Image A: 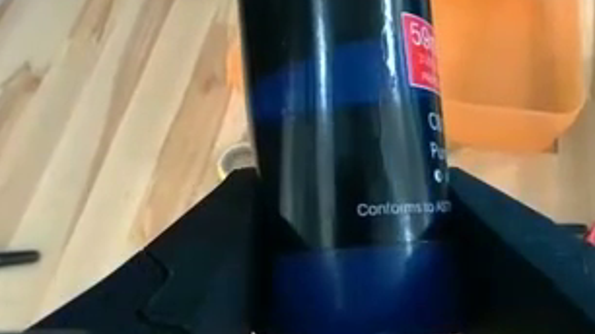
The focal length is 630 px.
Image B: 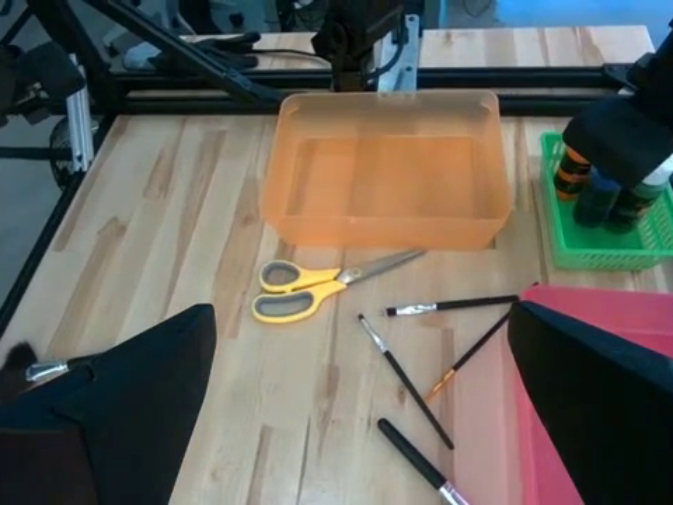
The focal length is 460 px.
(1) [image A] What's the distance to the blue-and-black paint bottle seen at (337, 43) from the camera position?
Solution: 9.4 centimetres
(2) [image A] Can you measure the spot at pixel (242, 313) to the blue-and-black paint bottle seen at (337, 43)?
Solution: 4.0 centimetres
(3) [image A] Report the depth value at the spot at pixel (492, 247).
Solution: 8.2 centimetres
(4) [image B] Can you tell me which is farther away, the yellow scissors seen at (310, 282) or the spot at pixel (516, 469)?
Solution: The yellow scissors seen at (310, 282)
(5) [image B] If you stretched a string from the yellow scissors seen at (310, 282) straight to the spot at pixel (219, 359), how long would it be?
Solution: 12.3 centimetres
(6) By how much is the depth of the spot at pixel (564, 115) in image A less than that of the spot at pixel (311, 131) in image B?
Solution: 17.3 centimetres
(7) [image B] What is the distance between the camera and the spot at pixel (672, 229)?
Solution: 42.9 centimetres
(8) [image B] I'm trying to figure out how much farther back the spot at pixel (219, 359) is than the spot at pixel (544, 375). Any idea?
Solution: 37.2 centimetres
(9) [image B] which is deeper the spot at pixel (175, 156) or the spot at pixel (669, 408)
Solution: The spot at pixel (175, 156)
